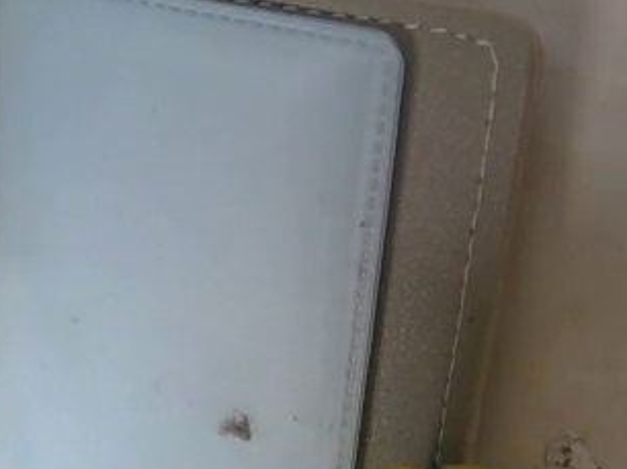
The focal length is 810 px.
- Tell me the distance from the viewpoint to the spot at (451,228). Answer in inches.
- 3 inches
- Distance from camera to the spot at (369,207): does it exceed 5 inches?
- no
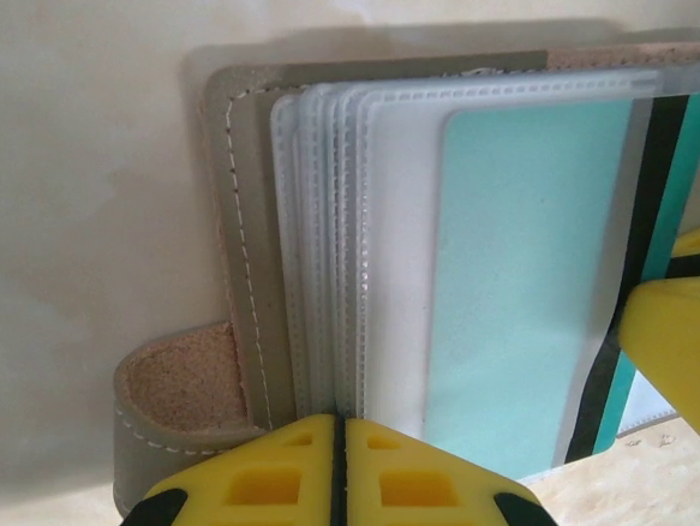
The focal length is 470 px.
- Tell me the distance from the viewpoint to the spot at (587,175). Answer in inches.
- 3 inches
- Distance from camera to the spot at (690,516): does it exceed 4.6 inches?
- yes
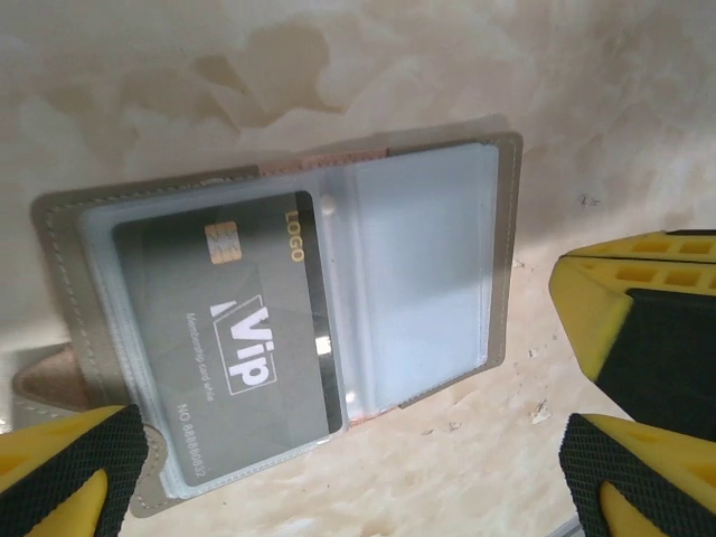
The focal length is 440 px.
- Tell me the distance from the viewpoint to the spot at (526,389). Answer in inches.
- 9 inches
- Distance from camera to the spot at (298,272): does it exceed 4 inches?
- yes
